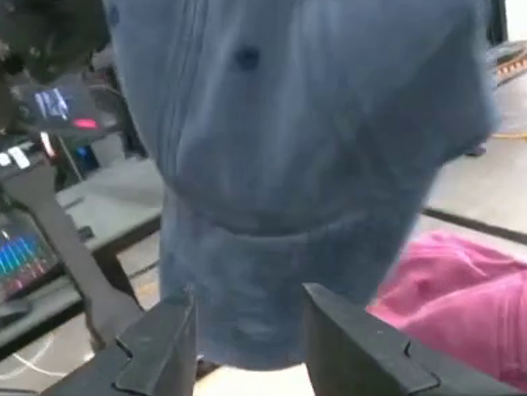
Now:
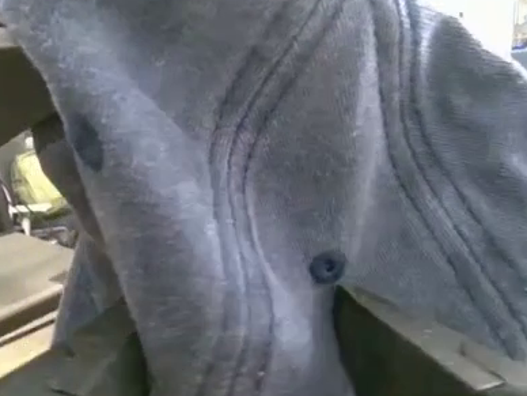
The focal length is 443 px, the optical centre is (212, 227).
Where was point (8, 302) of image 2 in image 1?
[152, 207]
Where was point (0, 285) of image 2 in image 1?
[144, 195]
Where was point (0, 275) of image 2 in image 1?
[146, 188]
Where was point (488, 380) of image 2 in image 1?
on the gripper
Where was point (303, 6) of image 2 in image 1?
out of view
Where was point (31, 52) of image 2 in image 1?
out of view
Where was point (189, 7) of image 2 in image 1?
out of view
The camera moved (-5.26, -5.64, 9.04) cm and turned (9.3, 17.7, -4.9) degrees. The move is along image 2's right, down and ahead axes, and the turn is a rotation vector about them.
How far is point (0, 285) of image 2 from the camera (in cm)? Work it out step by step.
Same point in image 1: (144, 195)
Lens distortion: small
Corrected for the turn = (144, 195) rotated by (-9.3, -17.7, 4.9) degrees = (-8, 255)
Parallax in y = 255 - 285 = -30 px
Pixels from centre = 255 - 227 = 28 px
Depth = (focal length · move down - pixels from centre · move ahead) / parallax = (443 · (-5.64) - 28 · 9.04) / (-30) = (-2498.52 - 253.12) / (-30) = -2751.64 / (-30) = 91.7 cm
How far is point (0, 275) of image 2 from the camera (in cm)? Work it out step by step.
Same point in image 1: (146, 188)
Lens distortion: small
Corrected for the turn = (146, 188) rotated by (-9.3, -17.7, 4.9) degrees = (-5, 248)
Parallax in y = 248 - 275 = -27 px
Pixels from centre = 248 - 227 = 21 px
Depth = (focal length · move down - pixels from centre · move ahead) / parallax = (443 · (-5.64) - 21 · 9.04) / (-27) = (-2498.52 - 189.84) / (-27) = -2688.36 / (-27) = 99.6 cm
